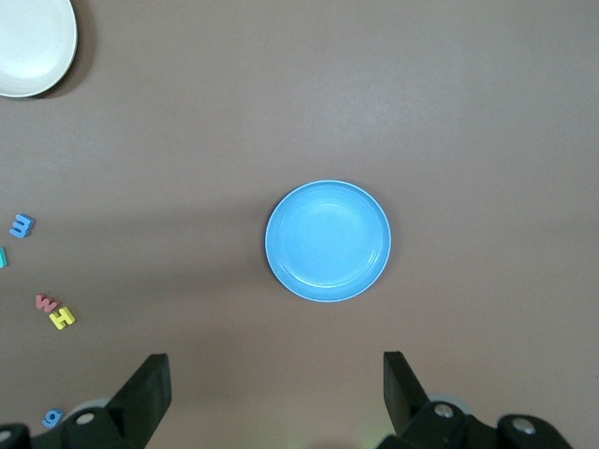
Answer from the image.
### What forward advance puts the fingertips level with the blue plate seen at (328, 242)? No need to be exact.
roughly 0.43 meters

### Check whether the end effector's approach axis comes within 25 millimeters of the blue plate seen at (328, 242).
no

